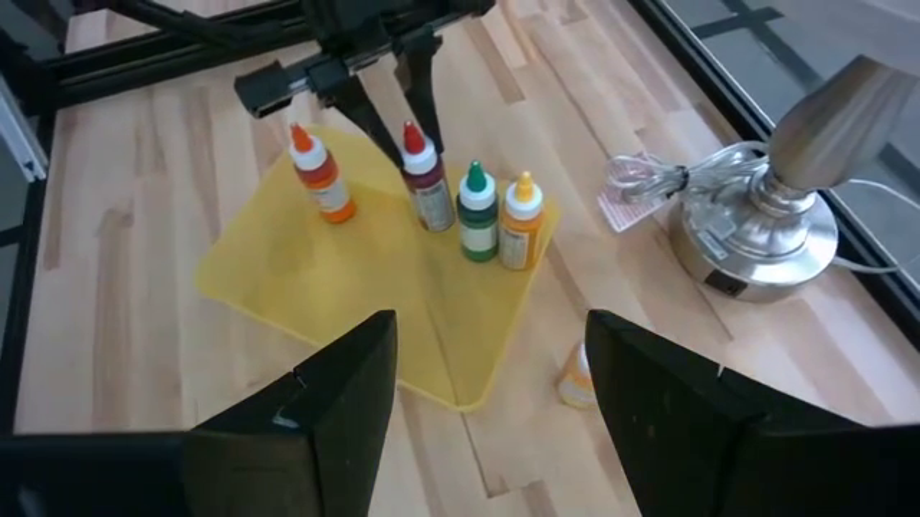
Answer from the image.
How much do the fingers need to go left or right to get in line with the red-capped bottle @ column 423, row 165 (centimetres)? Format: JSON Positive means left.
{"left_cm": 4}
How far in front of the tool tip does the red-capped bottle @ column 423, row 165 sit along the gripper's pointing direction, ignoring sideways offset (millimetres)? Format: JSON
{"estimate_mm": 248}
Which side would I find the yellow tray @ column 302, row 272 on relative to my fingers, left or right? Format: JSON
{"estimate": "left"}
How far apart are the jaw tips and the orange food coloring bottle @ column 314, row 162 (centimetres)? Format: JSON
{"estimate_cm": 32}
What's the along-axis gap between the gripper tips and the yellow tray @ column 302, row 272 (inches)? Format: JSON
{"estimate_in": 12}
